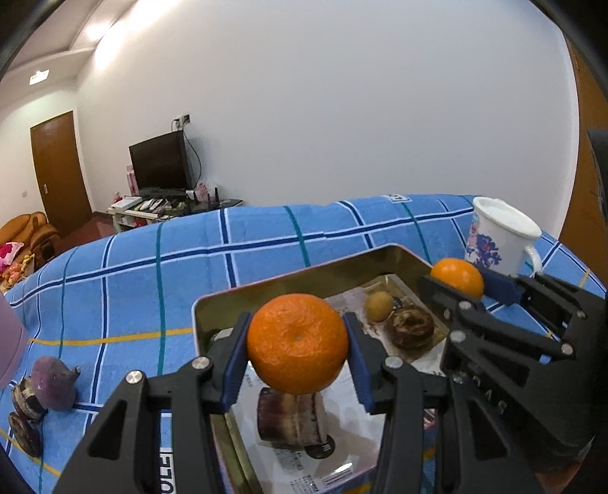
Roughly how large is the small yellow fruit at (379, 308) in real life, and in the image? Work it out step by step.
True span ~ 2.8 cm
Edge pixels: (379, 290), (379, 322)
Span in the image = 322 - 290 = 32 px
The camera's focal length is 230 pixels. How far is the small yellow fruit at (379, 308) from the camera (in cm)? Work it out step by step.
Depth = focal length * true span / span in the image = 230 * 2.8 / 32 = 20.1 cm
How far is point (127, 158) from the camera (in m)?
1.80
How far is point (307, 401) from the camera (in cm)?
10.7
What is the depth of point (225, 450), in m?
0.10
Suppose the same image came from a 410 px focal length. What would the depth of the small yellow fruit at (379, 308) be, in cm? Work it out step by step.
Depth = focal length * true span / span in the image = 410 * 2.8 / 32 = 35.9 cm
